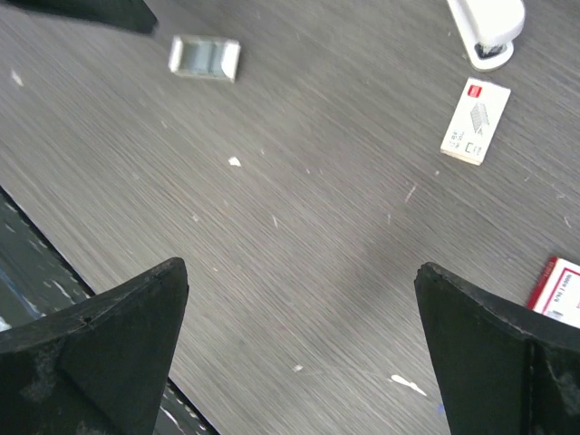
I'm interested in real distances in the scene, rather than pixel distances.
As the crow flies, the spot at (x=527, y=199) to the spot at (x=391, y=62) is 15 centimetres.
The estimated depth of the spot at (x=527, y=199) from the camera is 28 centimetres.
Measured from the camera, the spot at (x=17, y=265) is 42 centimetres away.
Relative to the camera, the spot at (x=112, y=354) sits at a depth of 9 centimetres.
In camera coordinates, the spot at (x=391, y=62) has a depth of 31 centimetres.
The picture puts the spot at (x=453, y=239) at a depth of 29 centimetres.
